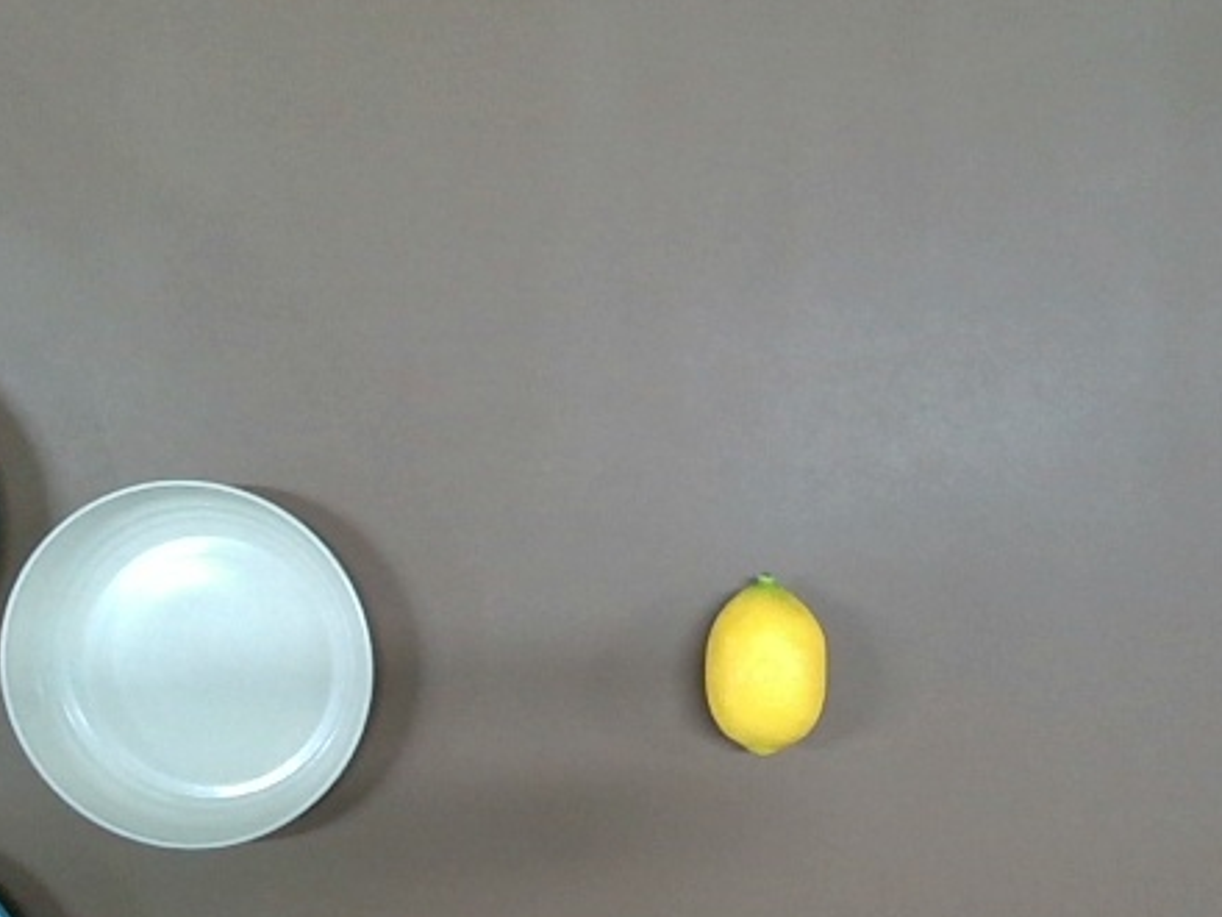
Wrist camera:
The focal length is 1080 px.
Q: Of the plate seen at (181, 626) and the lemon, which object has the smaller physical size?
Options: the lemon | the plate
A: the lemon
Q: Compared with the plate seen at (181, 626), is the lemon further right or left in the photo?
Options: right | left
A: right
